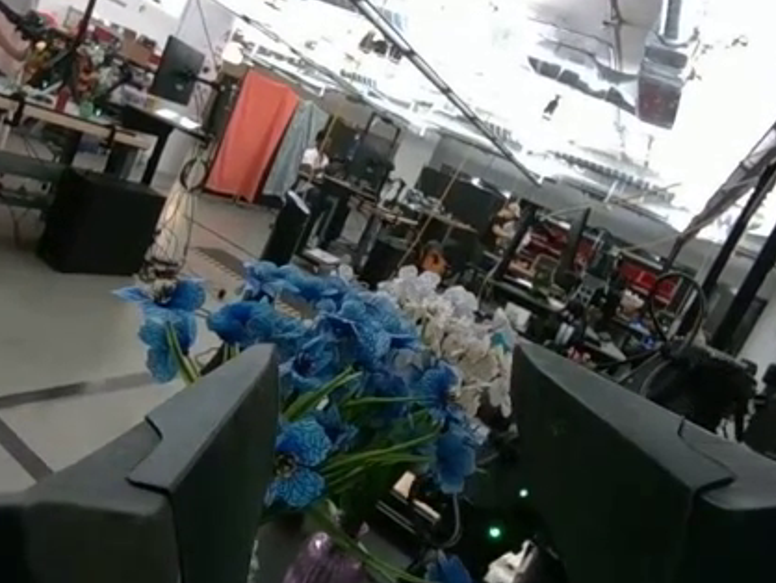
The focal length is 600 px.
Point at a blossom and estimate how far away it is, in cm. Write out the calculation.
Location: (303, 442)
Endpoints: (292, 508), (308, 418)
Span in the image = √((308 − 292)² + (508 − 418)²) = 91 px
Actual span ≈ 3.1 cm
Distance = focal length × actual span ÷ span in the image = 600 × 3.1 ÷ 91 = 20.4 cm
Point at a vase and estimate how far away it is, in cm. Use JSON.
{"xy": [333, 570], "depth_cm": 49.4}
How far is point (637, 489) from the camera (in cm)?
6.7
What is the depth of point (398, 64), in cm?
566.9
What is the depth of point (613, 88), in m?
4.99
